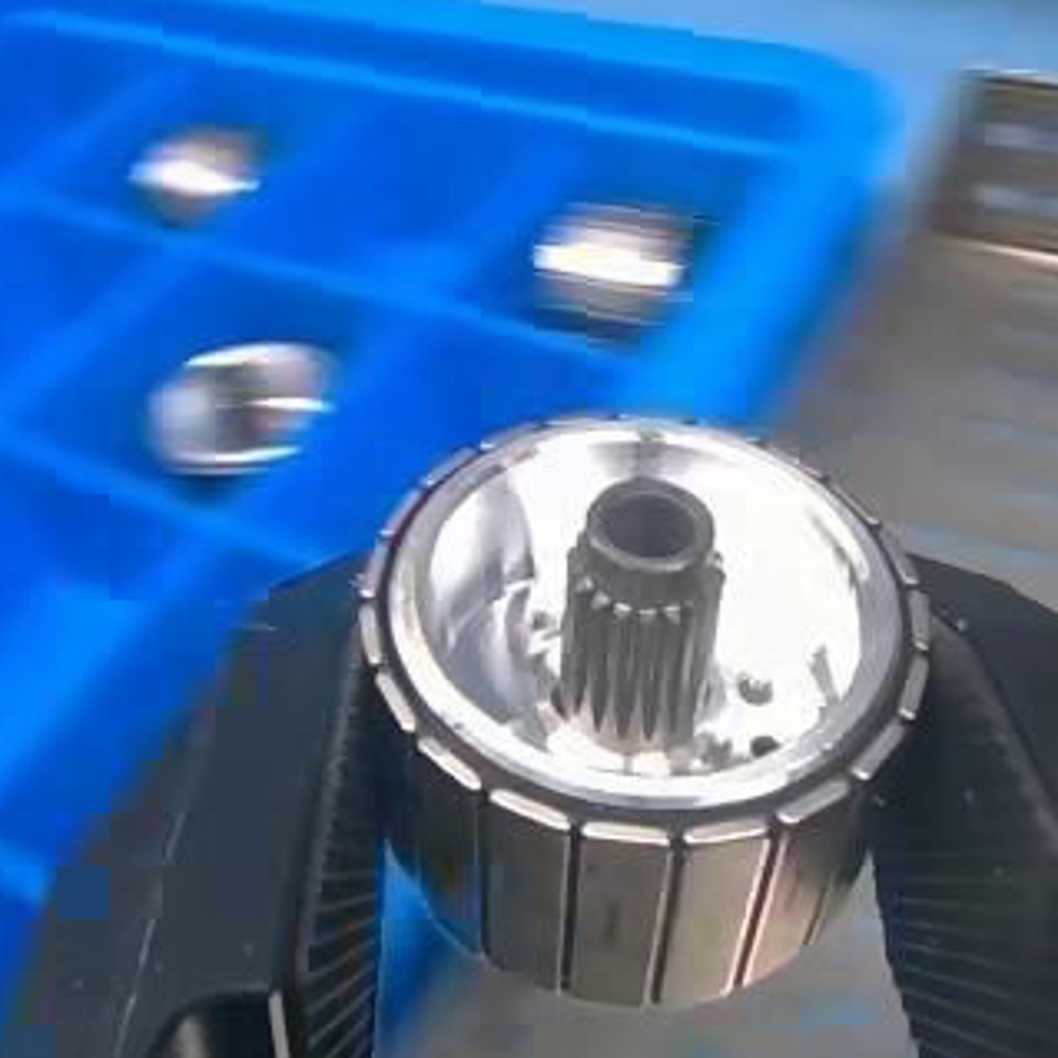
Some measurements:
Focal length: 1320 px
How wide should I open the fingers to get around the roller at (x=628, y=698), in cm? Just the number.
3.1
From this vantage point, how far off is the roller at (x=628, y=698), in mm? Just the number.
77
